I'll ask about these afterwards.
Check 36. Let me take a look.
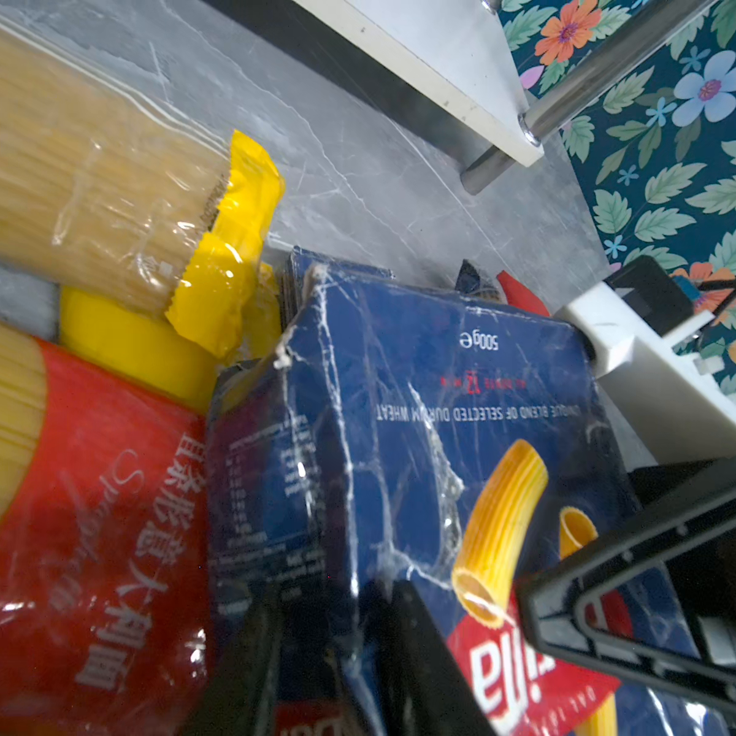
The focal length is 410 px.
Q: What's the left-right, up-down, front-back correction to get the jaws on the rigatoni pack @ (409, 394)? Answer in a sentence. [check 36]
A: Relative to the jaws and in their own frame, the rigatoni pack @ (409, 394) is 0.019 m right, 0.036 m up and 0.029 m forward.
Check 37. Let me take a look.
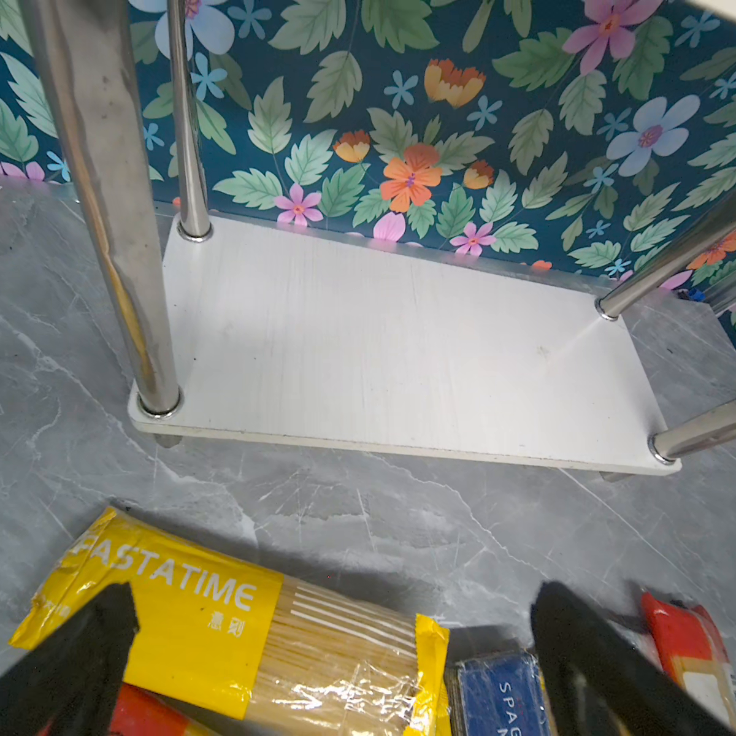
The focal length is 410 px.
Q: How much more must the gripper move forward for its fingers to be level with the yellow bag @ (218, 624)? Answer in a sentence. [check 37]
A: The forward offset of the yellow bag @ (218, 624) from the gripper's fingertips along the gripper's axis is 0.107 m.
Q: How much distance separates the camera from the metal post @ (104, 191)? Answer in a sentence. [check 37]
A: Seen from the camera, the metal post @ (104, 191) lies at a depth of 0.141 m.
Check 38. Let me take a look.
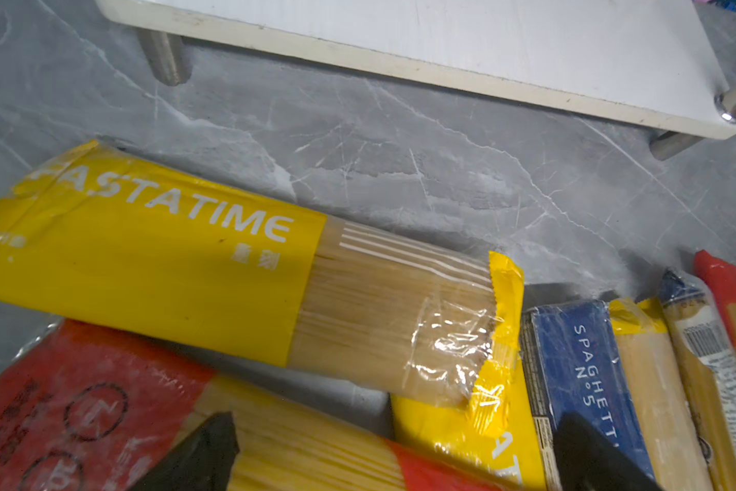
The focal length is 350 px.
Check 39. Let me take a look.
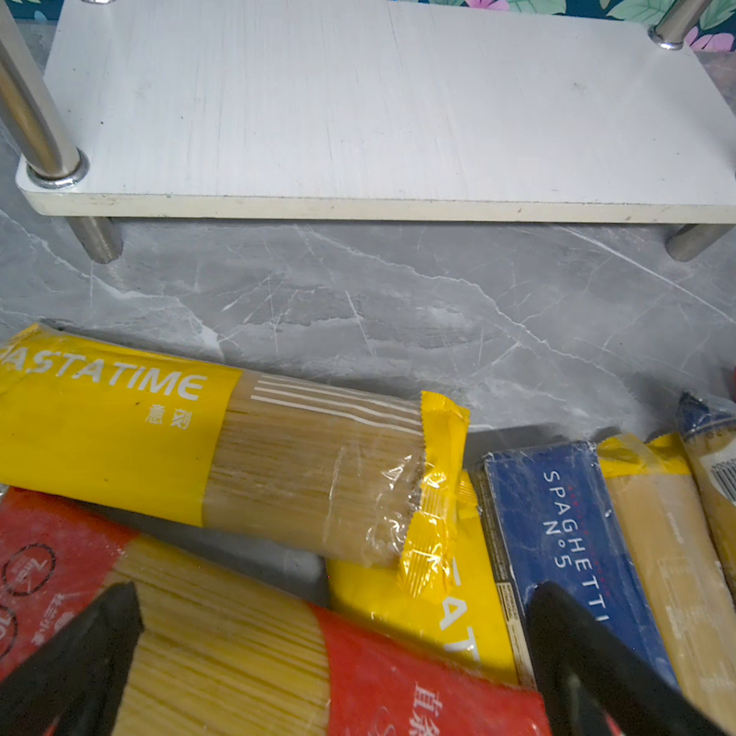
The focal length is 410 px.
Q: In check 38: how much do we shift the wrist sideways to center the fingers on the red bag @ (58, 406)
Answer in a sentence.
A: To line the gripper up with the red bag @ (58, 406), it needs to move 0.136 m left.
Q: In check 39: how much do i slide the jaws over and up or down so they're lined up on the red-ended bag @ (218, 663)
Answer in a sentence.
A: In its own frame, the gripper should go toward the red-ended bag @ (218, 663) by 0.047 m left and 0.089 m down.
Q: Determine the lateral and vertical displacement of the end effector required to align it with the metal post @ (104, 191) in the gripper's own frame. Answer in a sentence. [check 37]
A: The planar move that aligns the end effector with the metal post @ (104, 191) is 0.078 m left and 0.076 m up.
